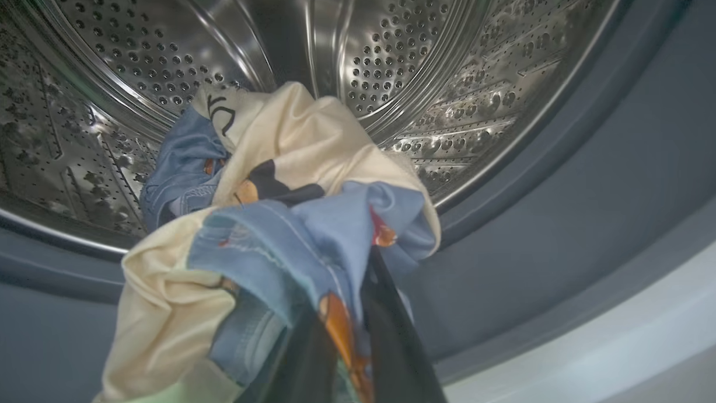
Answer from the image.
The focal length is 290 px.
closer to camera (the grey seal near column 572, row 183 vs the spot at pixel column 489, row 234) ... The grey seal near column 572, row 183
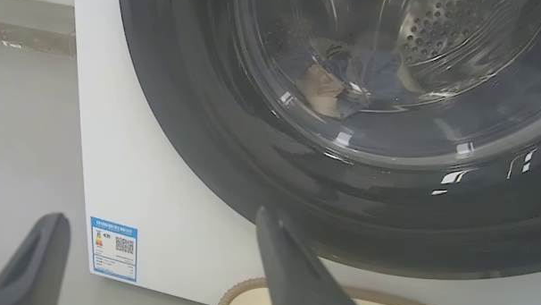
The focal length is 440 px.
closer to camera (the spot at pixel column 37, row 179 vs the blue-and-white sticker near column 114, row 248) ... The blue-and-white sticker near column 114, row 248
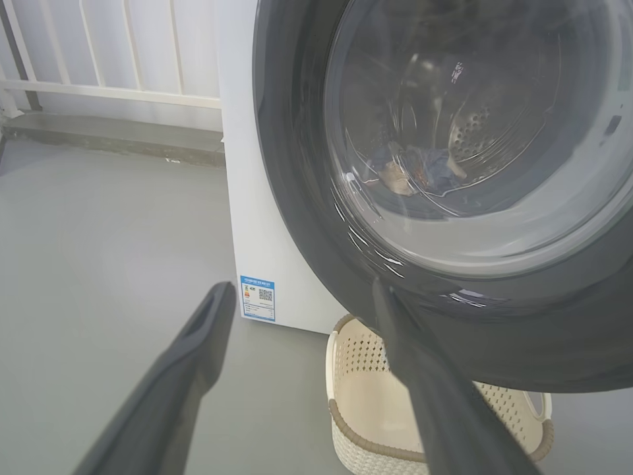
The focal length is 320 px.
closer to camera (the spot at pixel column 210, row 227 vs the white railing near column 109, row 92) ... The spot at pixel column 210, row 227
